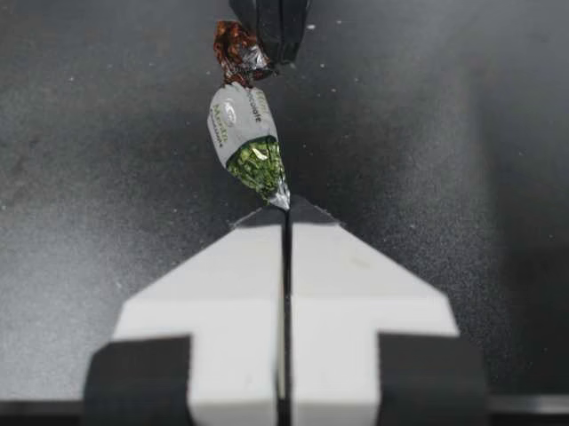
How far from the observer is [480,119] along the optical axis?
1.230ft

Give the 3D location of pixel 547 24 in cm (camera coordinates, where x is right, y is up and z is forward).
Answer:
(19.2, 14.3, 40.8)

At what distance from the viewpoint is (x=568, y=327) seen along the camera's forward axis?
317 millimetres

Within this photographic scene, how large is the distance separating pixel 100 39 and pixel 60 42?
1.18 inches

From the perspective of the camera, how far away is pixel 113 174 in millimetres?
369

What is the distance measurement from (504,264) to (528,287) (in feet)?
0.06

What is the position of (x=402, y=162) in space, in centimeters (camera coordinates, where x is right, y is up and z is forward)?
(7.7, 3.8, 36.3)

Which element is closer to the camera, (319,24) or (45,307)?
(45,307)

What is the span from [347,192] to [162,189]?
4.63 inches

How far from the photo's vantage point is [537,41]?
1.316 feet

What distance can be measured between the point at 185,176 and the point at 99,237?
0.07 metres

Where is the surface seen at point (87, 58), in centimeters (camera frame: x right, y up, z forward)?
(-14.2, 12.0, 41.4)

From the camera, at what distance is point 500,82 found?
0.39m

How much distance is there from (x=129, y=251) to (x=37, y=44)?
19.2 centimetres

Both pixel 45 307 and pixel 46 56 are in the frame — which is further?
pixel 46 56

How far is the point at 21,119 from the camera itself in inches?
15.55

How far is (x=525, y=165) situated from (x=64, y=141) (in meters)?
0.30

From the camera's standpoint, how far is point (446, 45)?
0.40 meters

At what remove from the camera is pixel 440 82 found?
389 mm

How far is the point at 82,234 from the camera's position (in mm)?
354
